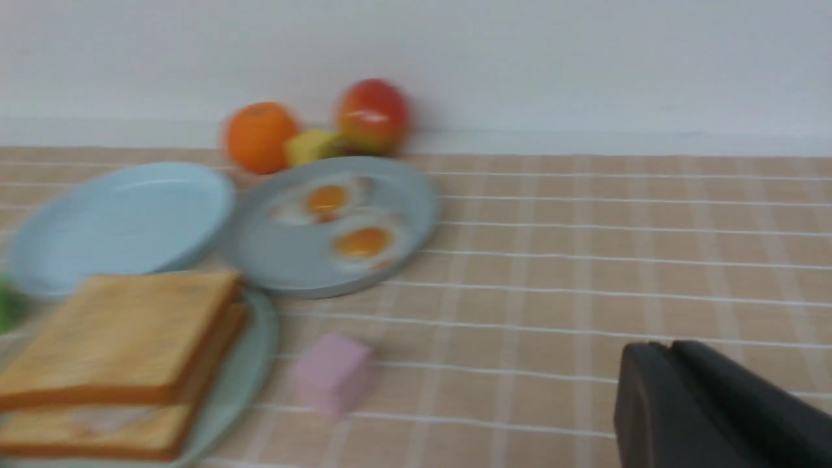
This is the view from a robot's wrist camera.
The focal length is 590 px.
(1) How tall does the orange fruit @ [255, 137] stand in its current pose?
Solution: As it sits, the orange fruit @ [255, 137] is 57 millimetres tall.
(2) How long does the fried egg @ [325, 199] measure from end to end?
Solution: At its longest, the fried egg @ [325, 199] measures roughly 91 millimetres.
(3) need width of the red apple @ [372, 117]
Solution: The real width of the red apple @ [372, 117] is roughly 72 millimetres.
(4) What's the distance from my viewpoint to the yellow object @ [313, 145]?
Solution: The distance from the camera to the yellow object @ [313, 145] is 573 millimetres.
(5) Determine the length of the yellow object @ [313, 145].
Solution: The physical length of the yellow object @ [313, 145] comes to roughly 53 millimetres.
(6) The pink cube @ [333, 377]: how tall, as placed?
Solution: In this pose, the height of the pink cube @ [333, 377] is 36 millimetres.
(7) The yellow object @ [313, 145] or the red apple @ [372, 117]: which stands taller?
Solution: The one that's taller is the red apple.
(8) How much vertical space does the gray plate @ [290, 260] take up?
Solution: The gray plate @ [290, 260] stands 18 millimetres high.
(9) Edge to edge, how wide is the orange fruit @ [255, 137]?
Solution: The width across the orange fruit @ [255, 137] works out to 61 millimetres.
